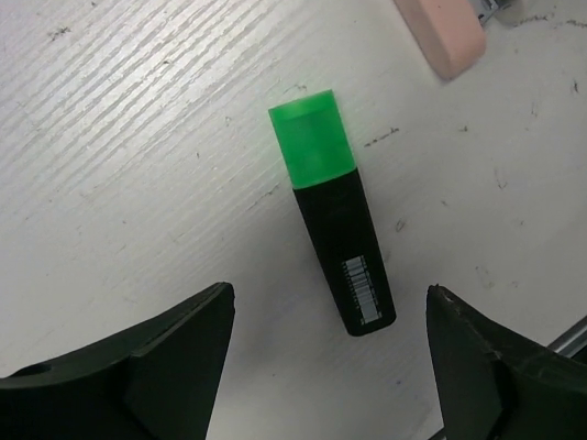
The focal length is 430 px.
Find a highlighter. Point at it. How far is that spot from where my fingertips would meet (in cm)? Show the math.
Where the fingertips would meet: pixel (327, 293), depth ≈ 14.9 cm
Highlighter: pixel (332, 235), depth ≈ 17.7 cm
Forward = object depth − fingertip depth = 17.7 − 14.9 = 2.8 cm
Right of the fingertips ≈ 0.1 cm
Down from the fingertips ≈ -2.0 cm
Total distance = √(forward² + right² + down²) = √(2.8² + 0.1² + (-2.0)²) = 3.4 cm
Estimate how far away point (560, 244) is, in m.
0.214
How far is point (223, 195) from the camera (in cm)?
17.9
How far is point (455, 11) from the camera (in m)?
0.154
